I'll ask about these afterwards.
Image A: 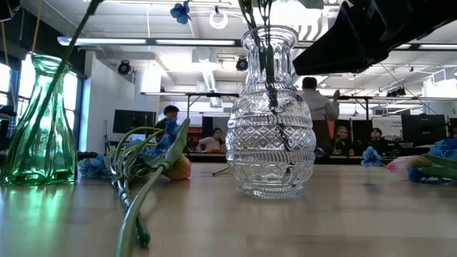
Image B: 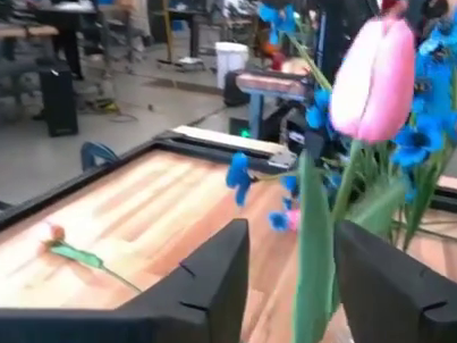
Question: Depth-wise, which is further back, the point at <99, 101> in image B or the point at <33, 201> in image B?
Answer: The point at <99, 101> in image B.

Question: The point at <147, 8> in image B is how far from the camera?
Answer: 487 cm.

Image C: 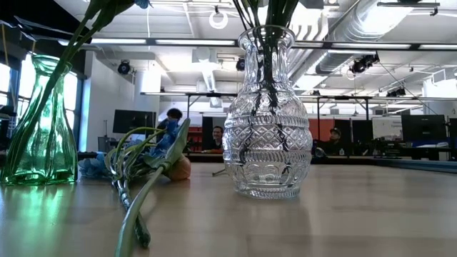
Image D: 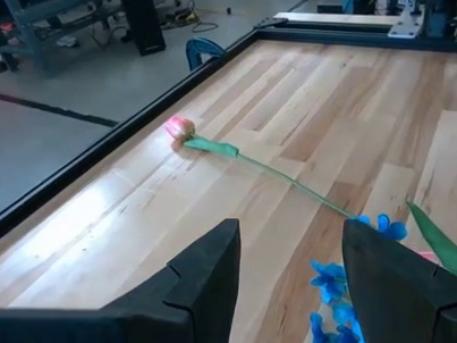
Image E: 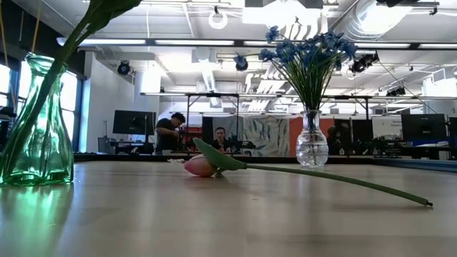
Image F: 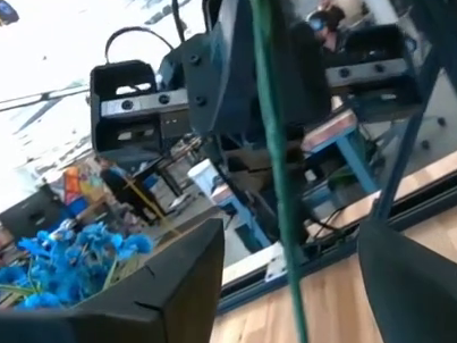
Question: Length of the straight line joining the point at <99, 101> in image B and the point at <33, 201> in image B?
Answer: 403 cm.

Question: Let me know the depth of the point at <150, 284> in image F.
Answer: 7 cm.

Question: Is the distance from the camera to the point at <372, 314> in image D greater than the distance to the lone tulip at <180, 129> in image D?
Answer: No.

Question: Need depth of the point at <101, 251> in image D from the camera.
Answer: 40 cm.

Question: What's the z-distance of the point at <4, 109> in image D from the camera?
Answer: 310 cm.

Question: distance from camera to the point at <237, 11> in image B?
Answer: 500 cm.

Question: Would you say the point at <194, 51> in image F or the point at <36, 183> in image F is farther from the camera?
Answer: The point at <36, 183> in image F.

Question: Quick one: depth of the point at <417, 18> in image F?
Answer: 48 cm.

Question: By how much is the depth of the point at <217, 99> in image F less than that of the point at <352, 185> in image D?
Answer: 21 cm.

